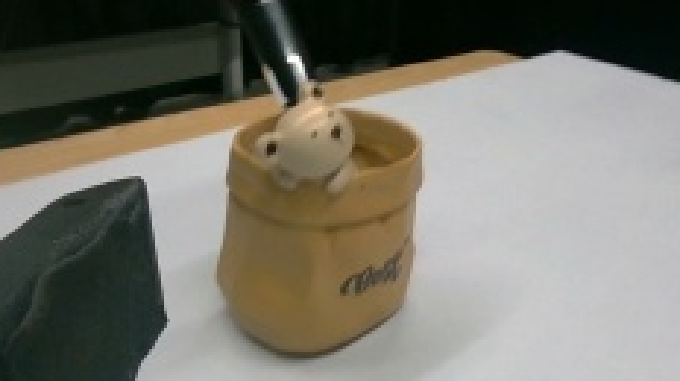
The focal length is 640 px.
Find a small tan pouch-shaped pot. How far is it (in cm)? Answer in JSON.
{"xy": [318, 247], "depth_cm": 23.0}
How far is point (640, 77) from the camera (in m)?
0.673
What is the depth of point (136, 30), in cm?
197.9
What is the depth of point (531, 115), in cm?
53.9
